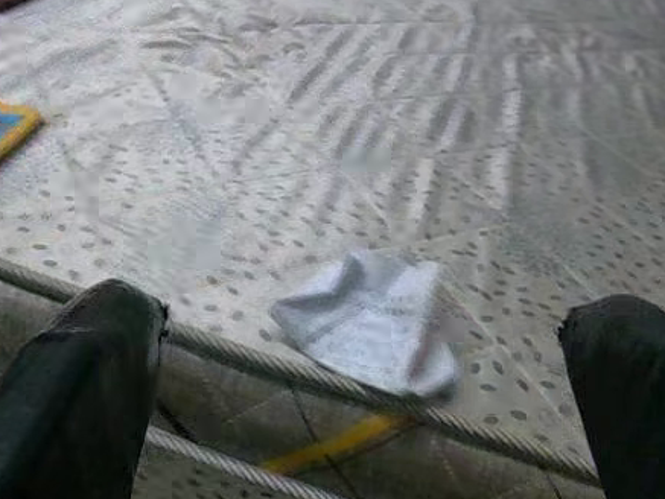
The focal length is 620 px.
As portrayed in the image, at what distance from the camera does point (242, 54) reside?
66.7 cm

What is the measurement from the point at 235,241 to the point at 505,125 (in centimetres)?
33.8

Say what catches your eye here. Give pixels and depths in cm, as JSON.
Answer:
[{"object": "small white cloth", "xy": [367, 320], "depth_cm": 35.7}]

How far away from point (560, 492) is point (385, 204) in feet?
0.80

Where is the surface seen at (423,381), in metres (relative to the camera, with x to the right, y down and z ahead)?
(0.049, 0.072, 0.332)

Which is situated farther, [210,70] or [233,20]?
[233,20]

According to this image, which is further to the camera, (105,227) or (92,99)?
(92,99)

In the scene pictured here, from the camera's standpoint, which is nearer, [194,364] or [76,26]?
[194,364]

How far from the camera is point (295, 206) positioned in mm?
467

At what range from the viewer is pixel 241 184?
47.8 cm

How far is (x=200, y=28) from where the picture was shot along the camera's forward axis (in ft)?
2.31

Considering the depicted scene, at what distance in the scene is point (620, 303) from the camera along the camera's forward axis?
9.1 centimetres

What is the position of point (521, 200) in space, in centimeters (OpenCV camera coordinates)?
(15.8, -4.0, 52.3)

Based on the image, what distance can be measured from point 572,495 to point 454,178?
28.6cm

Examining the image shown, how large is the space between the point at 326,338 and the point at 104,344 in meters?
0.29

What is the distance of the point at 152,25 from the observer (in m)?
0.69

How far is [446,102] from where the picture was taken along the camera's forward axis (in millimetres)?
650

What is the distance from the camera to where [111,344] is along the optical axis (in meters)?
0.07
